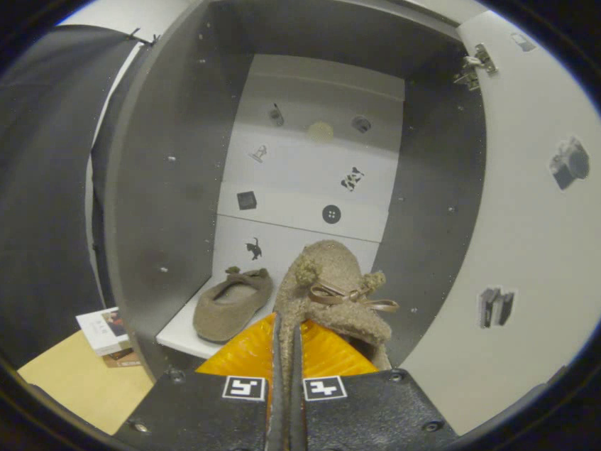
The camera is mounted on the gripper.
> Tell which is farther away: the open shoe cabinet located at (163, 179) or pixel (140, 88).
the open shoe cabinet located at (163, 179)
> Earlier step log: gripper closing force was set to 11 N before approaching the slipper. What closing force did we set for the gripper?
The closing force was set to 11 N.
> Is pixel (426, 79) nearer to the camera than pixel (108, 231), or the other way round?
pixel (108, 231)
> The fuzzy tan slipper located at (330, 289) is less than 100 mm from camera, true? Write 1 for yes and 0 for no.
0
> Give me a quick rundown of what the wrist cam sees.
The gripper is in front of an open grey cabinet with a white back panel covered in small dark and grey pictures. A fuzzy tan slipper with a bow is at the jaws, and another slipper sits on the white shelf to the left. The cabinet door is open on the right, and a dark curtain and a light wood surface with a couple of boxes are on the left.
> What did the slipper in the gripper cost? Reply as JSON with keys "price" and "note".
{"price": null, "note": "can't tell the price from the photo"}
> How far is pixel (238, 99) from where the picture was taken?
380 mm
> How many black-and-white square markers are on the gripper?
There are two square markers on the gripper.
